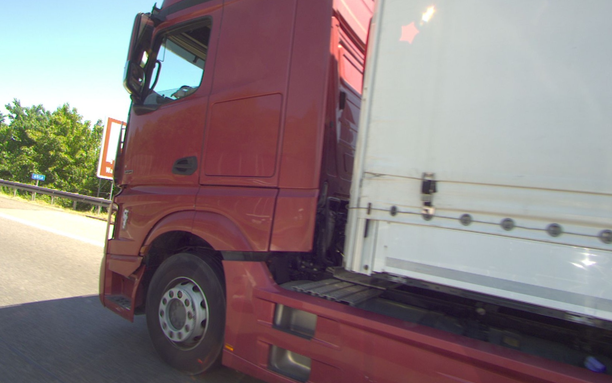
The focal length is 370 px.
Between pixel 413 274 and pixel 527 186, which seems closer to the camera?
pixel 527 186

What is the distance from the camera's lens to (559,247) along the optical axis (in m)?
1.78

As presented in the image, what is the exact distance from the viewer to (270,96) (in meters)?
2.74

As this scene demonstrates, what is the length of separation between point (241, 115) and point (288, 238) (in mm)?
1014

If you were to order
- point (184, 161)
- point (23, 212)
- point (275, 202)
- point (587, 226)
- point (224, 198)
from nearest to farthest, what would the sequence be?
point (587, 226), point (275, 202), point (224, 198), point (184, 161), point (23, 212)

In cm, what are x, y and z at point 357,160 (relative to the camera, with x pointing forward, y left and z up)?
(233, -32, 19)

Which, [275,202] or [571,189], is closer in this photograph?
[571,189]

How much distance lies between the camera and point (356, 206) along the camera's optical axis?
2.34 metres

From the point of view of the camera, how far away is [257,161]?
2.72 m

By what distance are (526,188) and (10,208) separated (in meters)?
16.9

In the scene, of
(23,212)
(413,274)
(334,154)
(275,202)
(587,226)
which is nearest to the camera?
(587,226)

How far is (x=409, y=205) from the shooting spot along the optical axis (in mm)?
2179

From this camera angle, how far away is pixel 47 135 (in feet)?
83.6

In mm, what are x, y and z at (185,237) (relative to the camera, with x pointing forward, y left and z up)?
(3119, 1027, -381)

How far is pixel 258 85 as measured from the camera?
3.21 meters

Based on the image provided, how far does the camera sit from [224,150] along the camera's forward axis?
115 inches

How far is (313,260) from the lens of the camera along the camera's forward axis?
240 centimetres

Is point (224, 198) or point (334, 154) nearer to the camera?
point (334, 154)

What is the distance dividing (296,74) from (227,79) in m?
0.86

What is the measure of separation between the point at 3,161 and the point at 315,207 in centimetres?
3647

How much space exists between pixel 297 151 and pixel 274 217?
474mm

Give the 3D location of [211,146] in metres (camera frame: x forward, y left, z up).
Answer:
(3.02, 0.77, 0.35)

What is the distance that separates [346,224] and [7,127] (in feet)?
129
